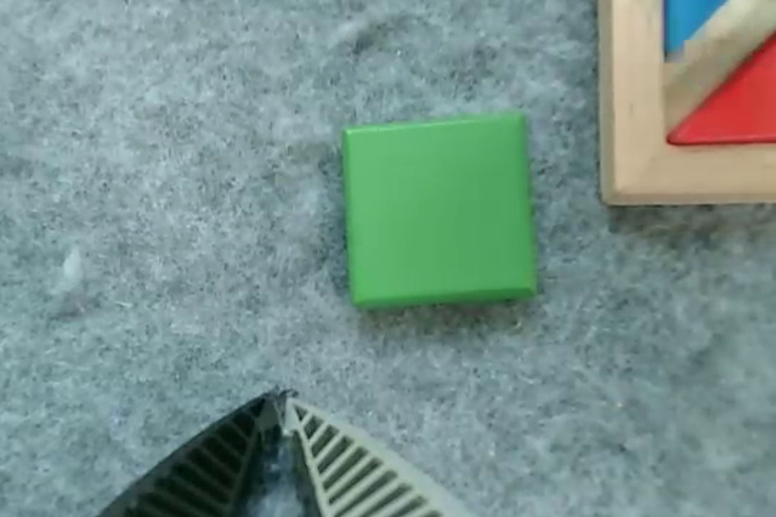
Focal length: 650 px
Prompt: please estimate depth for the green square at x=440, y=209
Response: 4.8 in

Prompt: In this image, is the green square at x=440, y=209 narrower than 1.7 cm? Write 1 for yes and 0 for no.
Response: 0

